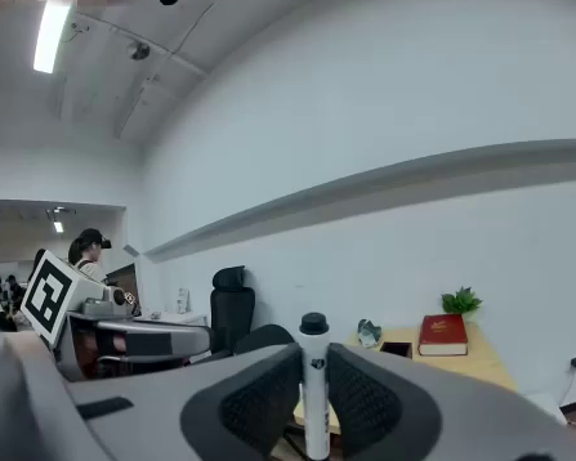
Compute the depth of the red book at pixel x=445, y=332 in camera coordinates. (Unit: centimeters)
53.3 centimeters.
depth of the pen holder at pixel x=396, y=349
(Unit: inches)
18.5 inches.
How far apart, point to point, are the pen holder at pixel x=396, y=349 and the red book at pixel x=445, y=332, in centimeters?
27.4 centimeters.
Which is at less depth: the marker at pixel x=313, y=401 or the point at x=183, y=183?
The marker at pixel x=313, y=401.
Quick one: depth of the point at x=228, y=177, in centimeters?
134.0 centimeters.
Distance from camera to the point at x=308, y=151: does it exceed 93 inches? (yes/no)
No.
